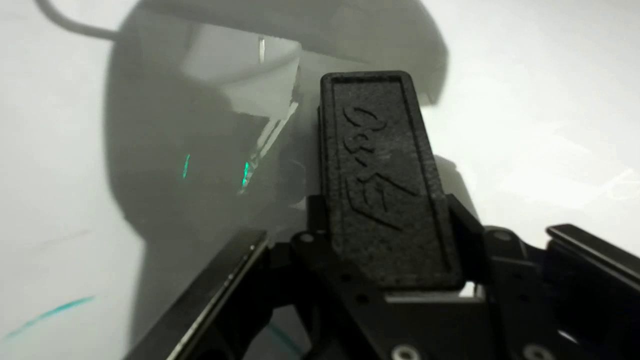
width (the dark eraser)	4.9cm
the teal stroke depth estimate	14.6cm
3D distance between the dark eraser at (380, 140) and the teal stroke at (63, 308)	14.7cm
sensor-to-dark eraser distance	16.2cm
